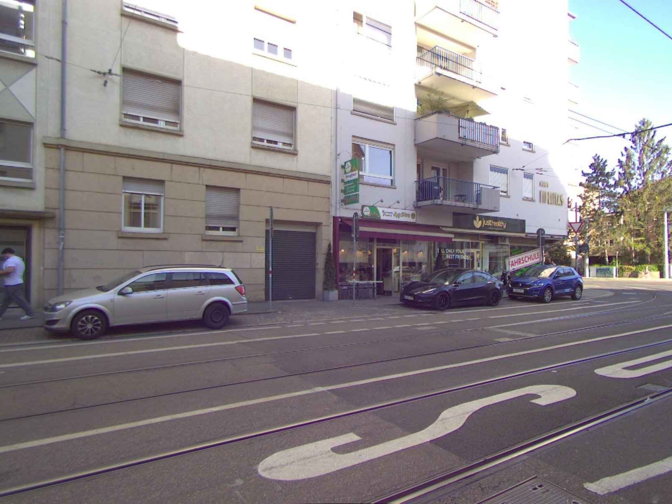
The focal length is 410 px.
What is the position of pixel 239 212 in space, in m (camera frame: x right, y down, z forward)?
(-3.39, -1.33, 14.72)

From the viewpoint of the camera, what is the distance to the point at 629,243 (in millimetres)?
55493

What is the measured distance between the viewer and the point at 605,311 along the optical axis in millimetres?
12331

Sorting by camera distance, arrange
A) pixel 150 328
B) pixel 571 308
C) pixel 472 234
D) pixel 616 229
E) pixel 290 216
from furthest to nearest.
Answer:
1. pixel 616 229
2. pixel 472 234
3. pixel 290 216
4. pixel 571 308
5. pixel 150 328

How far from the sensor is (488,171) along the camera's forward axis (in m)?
22.1

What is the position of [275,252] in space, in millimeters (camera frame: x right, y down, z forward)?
(-2299, 21, 15848)

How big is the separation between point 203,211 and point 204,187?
782 mm

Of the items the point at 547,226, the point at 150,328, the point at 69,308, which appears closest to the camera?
the point at 69,308

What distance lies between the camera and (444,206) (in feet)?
65.4

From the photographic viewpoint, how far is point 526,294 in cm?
1905

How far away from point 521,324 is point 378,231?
26.8 feet

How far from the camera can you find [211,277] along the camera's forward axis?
10.5 meters

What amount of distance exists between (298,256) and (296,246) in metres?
0.38

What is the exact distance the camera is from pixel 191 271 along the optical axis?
10318mm

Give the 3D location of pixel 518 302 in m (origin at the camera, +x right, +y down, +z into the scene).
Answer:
(7.17, 1.91, 16.02)

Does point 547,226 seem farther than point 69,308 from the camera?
Yes

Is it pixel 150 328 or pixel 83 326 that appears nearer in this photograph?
pixel 83 326

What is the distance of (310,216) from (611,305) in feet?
37.1

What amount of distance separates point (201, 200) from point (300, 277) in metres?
4.73

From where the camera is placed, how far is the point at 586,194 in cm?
5785

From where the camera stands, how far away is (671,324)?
9.65 meters

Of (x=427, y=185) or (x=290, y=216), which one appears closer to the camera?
(x=290, y=216)

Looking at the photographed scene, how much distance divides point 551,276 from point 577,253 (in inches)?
2343
